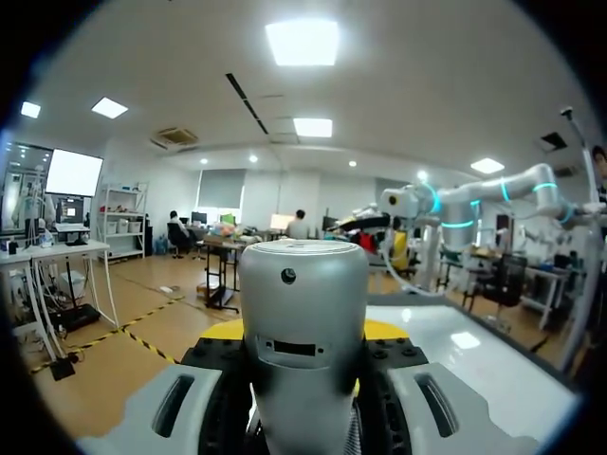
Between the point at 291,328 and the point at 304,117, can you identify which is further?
the point at 304,117

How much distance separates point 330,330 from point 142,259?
483.0 centimetres

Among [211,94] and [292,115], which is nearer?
[211,94]

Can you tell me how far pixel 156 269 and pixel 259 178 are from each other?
3162 millimetres

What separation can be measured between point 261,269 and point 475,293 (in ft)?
8.51

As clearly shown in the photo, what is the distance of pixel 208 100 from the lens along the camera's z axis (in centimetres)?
204.5

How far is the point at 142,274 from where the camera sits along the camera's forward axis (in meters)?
2.43

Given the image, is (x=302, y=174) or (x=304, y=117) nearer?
(x=304, y=117)

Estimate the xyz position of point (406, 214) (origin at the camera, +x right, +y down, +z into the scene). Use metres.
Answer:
(0.235, -0.048, 0.440)

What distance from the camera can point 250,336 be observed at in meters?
0.07

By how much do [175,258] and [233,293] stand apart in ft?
8.40

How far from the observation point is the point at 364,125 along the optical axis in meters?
2.76

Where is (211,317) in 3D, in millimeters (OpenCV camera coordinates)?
(-1004, 853, 1781)

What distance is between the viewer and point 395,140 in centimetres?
308.3

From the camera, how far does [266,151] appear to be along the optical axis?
399.1cm

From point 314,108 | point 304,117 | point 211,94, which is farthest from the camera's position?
point 304,117

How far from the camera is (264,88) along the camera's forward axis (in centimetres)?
195.1

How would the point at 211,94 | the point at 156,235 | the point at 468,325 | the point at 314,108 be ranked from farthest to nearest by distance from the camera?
the point at 156,235 → the point at 314,108 → the point at 211,94 → the point at 468,325

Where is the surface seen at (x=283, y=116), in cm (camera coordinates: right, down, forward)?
(-38.6, -181.9, 268.3)

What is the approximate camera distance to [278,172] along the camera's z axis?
4.71 metres

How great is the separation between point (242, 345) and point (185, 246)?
513.0cm

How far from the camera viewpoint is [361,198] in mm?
4653

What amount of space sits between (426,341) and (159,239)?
5430 millimetres
